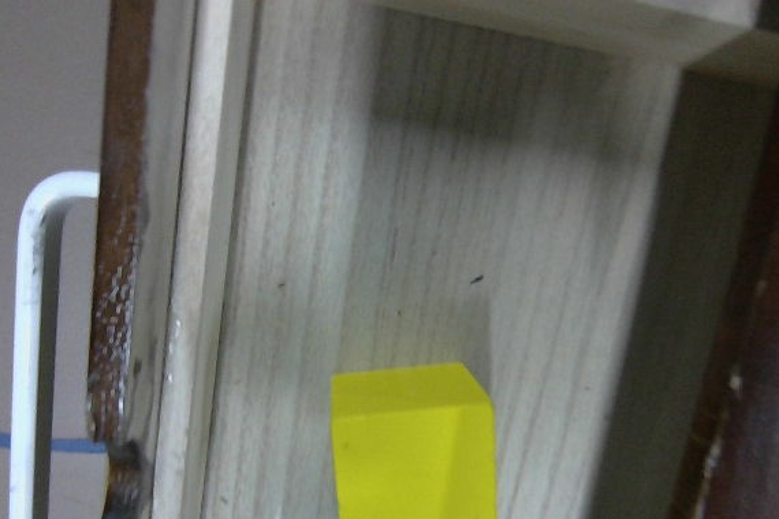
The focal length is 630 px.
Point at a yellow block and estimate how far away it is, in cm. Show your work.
Pixel: (412, 429)
Endpoints: (334, 471), (494, 456)
Apparent size = √((494 − 334)² + (471 − 456)²) = 161 px
Physical size ≈ 4.9 cm
Distance = focal length × physical size ÷ apparent size = 630 × 4.9 ÷ 161 = 19.2 cm
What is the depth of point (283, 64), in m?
0.21
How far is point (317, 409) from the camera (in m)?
0.23
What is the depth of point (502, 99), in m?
0.22
